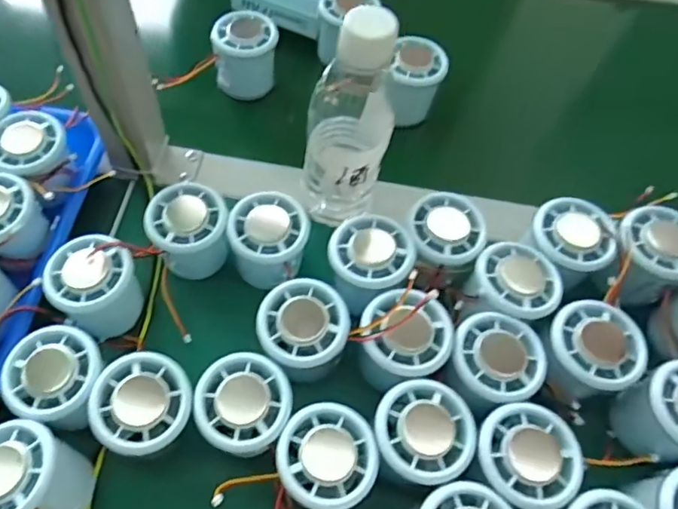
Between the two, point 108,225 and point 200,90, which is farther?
point 200,90

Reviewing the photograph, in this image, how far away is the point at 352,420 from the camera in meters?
0.32

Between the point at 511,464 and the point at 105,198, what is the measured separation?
344 mm

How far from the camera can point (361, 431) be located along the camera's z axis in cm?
31.8

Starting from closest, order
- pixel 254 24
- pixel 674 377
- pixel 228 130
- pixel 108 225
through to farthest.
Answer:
1. pixel 674 377
2. pixel 108 225
3. pixel 254 24
4. pixel 228 130

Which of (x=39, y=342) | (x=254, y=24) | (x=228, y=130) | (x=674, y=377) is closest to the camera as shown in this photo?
(x=39, y=342)

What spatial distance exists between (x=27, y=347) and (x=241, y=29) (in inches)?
12.42

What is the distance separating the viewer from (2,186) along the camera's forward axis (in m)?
0.35

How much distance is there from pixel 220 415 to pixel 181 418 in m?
0.02

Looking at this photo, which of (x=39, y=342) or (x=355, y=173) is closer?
(x=39, y=342)

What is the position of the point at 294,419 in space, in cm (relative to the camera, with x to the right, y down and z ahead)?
(-2.7, 9.7, 31.7)

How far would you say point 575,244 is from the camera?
388 mm

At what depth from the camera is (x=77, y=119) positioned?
419mm

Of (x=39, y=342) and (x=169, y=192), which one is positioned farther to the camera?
(x=169, y=192)

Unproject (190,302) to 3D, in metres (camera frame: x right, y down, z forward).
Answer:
(-0.114, 0.036, 0.399)

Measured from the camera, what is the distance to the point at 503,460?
318mm

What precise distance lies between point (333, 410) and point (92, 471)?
0.534 feet

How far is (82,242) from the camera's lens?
13.84 inches

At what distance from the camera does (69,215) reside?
15.15 inches

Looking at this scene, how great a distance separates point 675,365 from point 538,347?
8.3cm

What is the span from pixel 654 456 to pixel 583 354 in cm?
7.7

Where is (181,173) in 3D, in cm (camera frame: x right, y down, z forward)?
(-13.7, -7.0, 45.0)

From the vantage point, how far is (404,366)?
33.7cm
